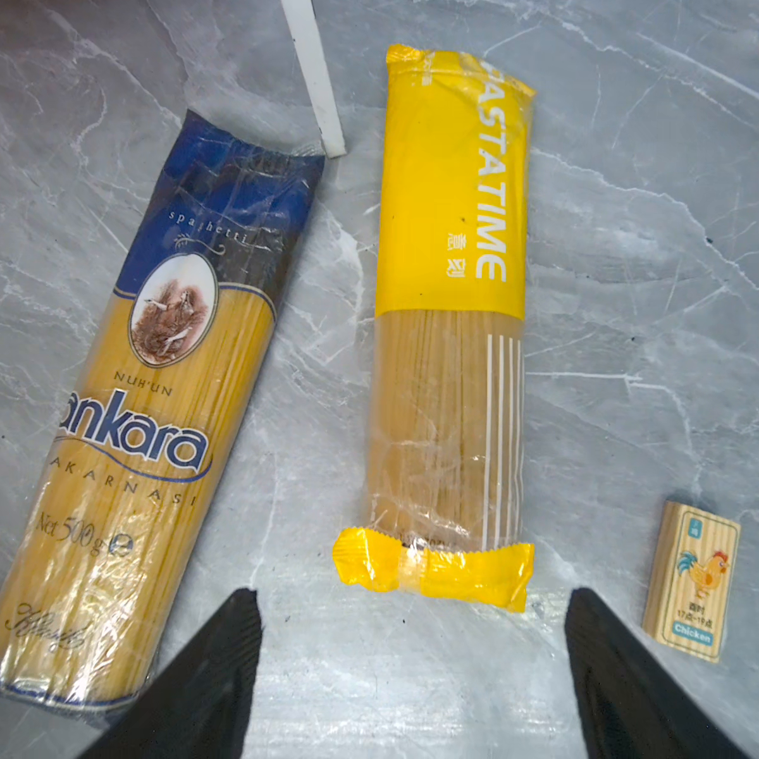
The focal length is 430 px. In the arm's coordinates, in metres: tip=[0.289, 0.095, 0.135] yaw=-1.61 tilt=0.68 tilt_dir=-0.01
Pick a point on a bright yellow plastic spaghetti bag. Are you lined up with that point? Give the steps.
Bright yellow plastic spaghetti bag: pixel (440, 546)
Where the gripper would land if lowered straight down: (420, 541)
Error right in the image ~ 0.008 m
Error up in the image ~ -0.003 m
Image right, in the arm's axes = (cos(yaw), sin(yaw)) = (cos(-1.61), sin(-1.61)) = (-0.039, -0.999)
Image up, in the arm's axes = (-sin(yaw), cos(yaw)) = (0.999, -0.039)
Move = error right * image right + error up * image up = 0.008 * (-0.039, -0.999) + (-0.003) * (0.999, -0.039) = (-0.003, -0.008) m
Target = tip + move = (0.289, 0.095) + (-0.003, -0.008) = (0.286, 0.087) m
Distance to move = sqrt((-0.003)**2 + (-0.008)**2) = 0.009 m
Lined up (within 0.02 m)? 0.009 < 0.02, so yes
